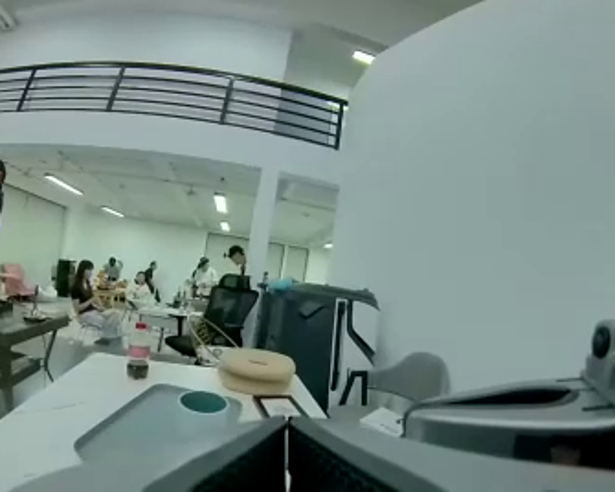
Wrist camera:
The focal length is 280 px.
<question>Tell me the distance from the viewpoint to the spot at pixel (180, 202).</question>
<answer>about 5.22 m</answer>
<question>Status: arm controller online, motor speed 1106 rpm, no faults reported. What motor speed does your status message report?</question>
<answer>The reported motor speed is 1106 rpm.</answer>
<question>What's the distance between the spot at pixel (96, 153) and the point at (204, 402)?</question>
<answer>about 3.99 m</answer>
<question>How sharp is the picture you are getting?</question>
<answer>Somewhat soft and low in detail.</answer>
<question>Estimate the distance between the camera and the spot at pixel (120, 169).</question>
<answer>about 3.72 m</answer>
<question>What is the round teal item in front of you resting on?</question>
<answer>The round teal item is on a flat grey-blue tray.</answer>
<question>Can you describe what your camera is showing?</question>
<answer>A white table holding a bottle, a round tan case and a tray stands in a large white-walled room, with several people in the background and a railed balcony above.</answer>
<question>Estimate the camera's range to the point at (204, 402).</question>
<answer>about 0.40 m</answer>
